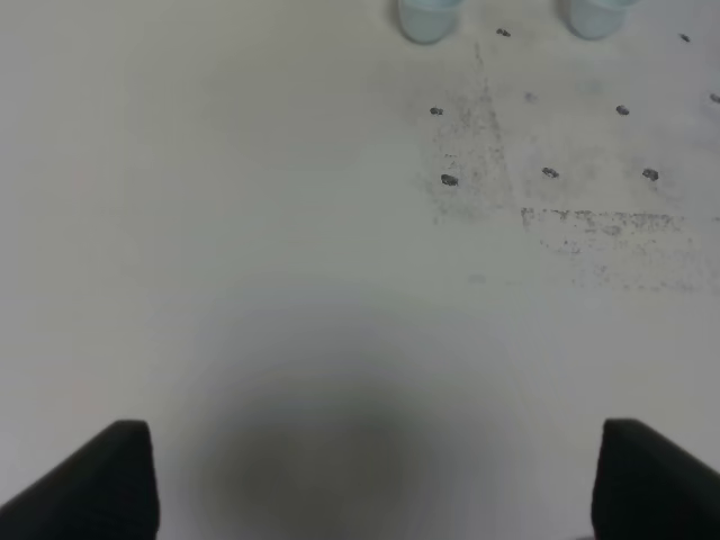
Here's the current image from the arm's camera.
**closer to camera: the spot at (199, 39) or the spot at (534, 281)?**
The spot at (534, 281)

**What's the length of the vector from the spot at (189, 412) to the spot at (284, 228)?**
About 12.4 cm

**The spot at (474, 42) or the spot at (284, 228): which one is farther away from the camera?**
The spot at (474, 42)

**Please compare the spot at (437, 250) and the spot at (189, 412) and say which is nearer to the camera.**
The spot at (189, 412)

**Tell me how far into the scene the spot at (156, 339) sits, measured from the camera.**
About 36.0 cm

